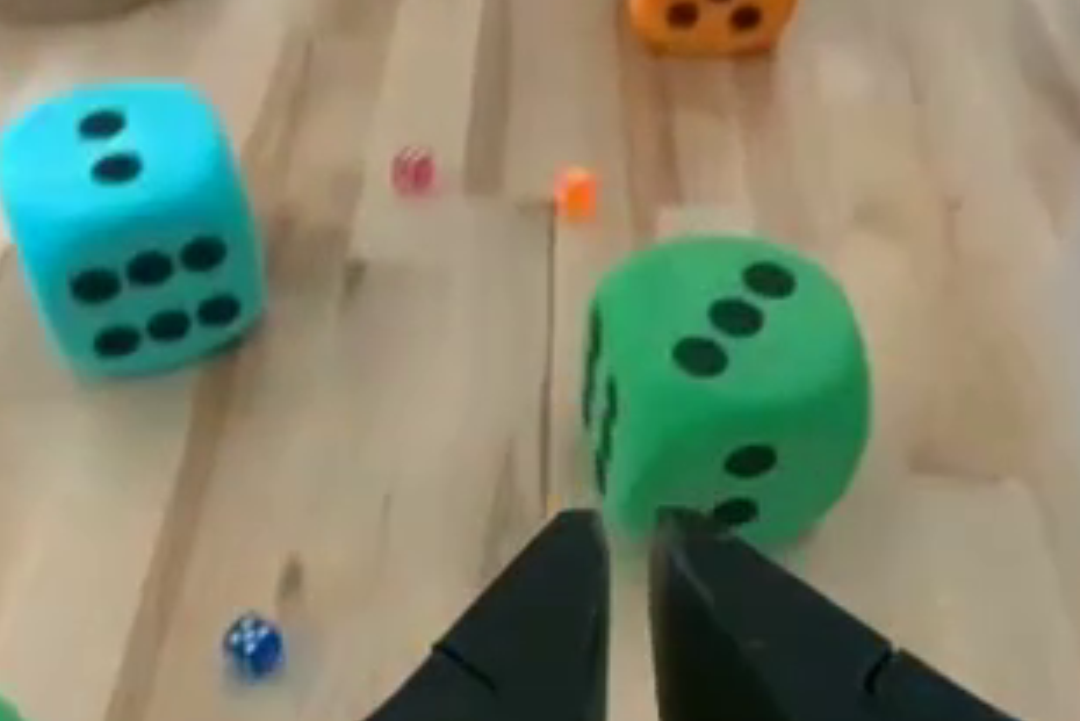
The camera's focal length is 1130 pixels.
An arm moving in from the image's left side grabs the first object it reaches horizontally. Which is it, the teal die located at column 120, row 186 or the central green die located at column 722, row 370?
The teal die
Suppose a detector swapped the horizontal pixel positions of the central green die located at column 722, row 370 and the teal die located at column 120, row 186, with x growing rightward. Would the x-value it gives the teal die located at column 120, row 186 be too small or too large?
Too large
